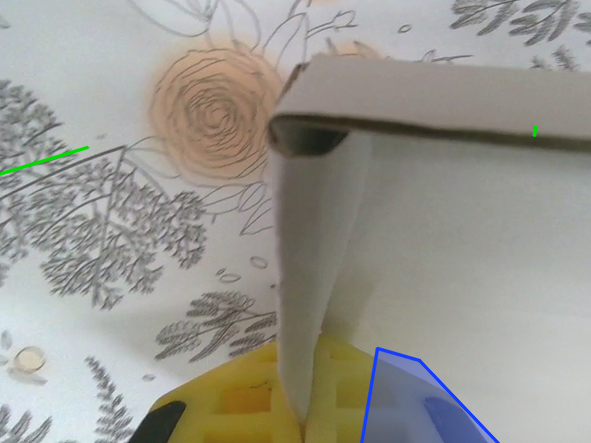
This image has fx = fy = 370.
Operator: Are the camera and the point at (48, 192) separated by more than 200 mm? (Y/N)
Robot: N
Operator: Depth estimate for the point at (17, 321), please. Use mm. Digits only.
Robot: 107
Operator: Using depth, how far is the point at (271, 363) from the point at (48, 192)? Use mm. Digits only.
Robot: 80
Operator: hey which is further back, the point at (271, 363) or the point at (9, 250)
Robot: point at (9, 250)
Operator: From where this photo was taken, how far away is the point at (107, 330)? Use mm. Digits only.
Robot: 111
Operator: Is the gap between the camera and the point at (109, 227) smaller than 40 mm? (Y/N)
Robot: N
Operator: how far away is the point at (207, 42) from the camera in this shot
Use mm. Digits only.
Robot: 109
